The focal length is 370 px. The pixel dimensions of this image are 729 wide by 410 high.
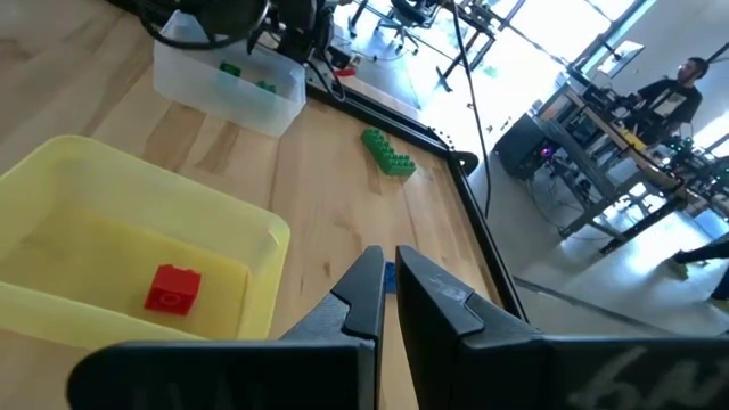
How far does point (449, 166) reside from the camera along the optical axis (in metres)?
0.76

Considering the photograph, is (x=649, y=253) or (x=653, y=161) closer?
(x=653, y=161)

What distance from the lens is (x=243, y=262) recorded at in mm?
347

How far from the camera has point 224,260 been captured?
0.34 metres

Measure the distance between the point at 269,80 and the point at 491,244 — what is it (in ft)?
1.46

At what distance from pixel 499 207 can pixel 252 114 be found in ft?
8.76

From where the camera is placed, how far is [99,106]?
1.285 ft

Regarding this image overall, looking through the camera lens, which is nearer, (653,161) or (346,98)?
(346,98)

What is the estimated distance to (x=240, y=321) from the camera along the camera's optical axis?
1.013 feet

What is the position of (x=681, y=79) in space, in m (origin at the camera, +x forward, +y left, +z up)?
(3.153, -2.724, 1.059)

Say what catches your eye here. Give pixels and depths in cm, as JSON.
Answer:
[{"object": "single red block", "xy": [172, 288], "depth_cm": 26.8}]

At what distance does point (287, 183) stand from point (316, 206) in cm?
4.5

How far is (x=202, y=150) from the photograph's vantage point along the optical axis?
1.399 feet

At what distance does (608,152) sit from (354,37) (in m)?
2.64

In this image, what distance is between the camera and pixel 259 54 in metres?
0.58

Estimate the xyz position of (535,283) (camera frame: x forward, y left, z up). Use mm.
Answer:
(2343, -1093, -502)

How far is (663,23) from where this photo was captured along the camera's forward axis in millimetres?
3908

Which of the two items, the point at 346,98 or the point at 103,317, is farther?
the point at 346,98
